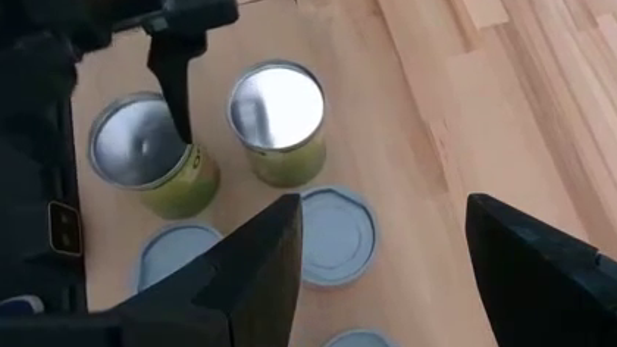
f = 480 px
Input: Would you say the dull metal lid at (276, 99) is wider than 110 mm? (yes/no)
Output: No.
